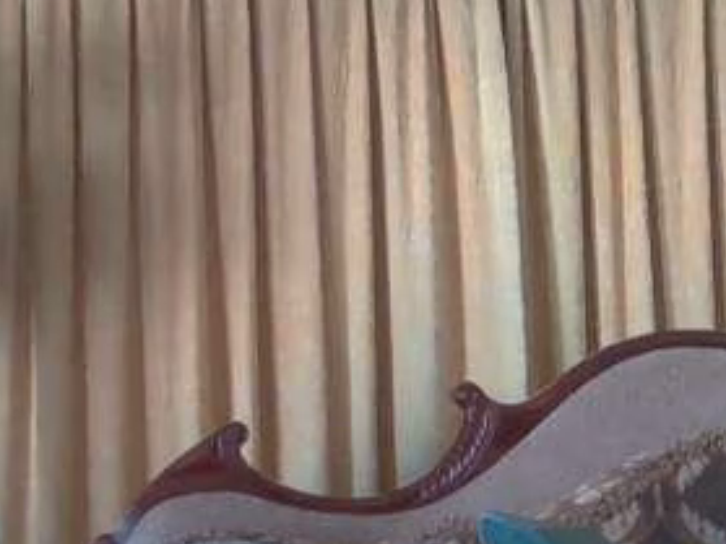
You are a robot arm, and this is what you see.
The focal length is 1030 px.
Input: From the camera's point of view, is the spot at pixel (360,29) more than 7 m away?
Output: no
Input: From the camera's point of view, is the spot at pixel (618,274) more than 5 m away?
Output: no
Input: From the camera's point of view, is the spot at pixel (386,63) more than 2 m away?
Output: yes
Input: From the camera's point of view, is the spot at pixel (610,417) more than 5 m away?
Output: no
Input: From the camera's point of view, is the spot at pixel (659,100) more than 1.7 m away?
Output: yes
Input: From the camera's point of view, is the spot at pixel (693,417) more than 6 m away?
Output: no
